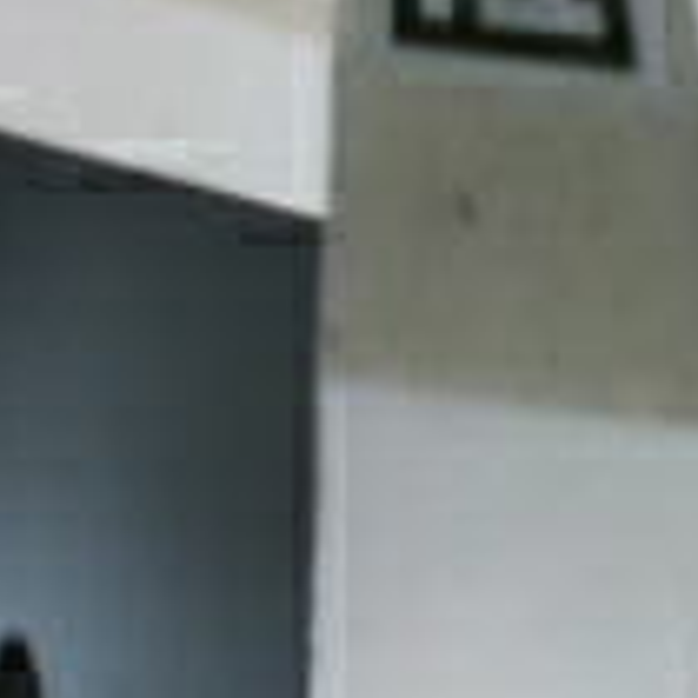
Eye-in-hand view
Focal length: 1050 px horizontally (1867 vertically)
Along the viewing direction, how far away is point (614, 122)? A rough figure will do. Tell me briefly. -> Point (614, 122) lies at roughly 8 centimeters from the camera.
i need the depth for point (289, 681)
A rough figure will do. Tell me briefly. -> Measured from the camera, point (289, 681) is 28 centimeters away.
What is the depth value of point (661, 189)? A rough figure will do. Tell me briefly. -> The camera sees point (661, 189) at a depth of 8 centimeters.
Given point (475, 481) and point (282, 382), return the one farther from the camera. Answer in a sentence. -> Of the two, point (475, 481) and point (282, 382), the farther is point (282, 382).
Estimate the distance from the camera to point (528, 116). A rough figure will do. Answer in a sentence. -> The estimated depth of point (528, 116) from the camera is 8 centimeters.
How far does point (475, 481) sit from point (289, 681)? A rough figure will do. Tell me briefly. -> distance from point (289, 681) to point (475, 481) is roughly 22 centimeters
So how far away from us is point (575, 488) in this picture? A rough figure will do. Tell me briefly. -> Measured from the camera, point (575, 488) is 7 centimeters away.
Estimate, in the real 3D scene, the distance from point (282, 382) to point (614, 122). A rough figure will do. Tell me briefly. -> Point (282, 382) and point (614, 122) sit about 15 centimeters from each other.
